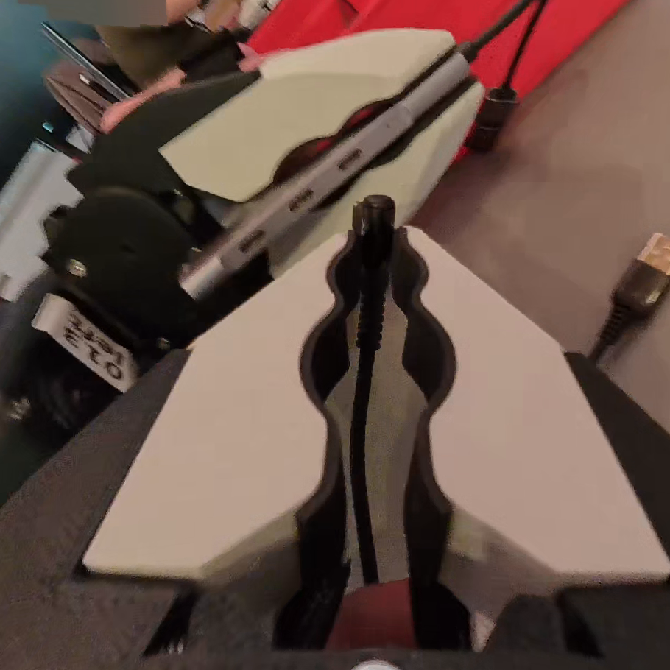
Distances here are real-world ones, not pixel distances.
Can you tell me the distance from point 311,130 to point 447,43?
1.82 inches

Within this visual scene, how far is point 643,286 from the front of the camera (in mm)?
202

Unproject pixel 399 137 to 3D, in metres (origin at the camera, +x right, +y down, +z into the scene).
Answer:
(0.020, -0.061, 0.173)

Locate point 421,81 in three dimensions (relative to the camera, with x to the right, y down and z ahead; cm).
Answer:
(2.5, -7.4, 16.4)

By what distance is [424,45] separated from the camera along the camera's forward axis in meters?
0.160

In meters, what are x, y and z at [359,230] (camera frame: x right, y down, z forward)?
(0.006, -0.027, 0.144)

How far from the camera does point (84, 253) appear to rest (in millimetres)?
203

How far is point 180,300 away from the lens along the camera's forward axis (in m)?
0.211

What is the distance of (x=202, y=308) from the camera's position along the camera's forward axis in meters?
0.212

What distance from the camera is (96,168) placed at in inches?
7.40

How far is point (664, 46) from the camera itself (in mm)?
254

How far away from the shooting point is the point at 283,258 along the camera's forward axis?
0.651 feet

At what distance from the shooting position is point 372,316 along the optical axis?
0.508ft
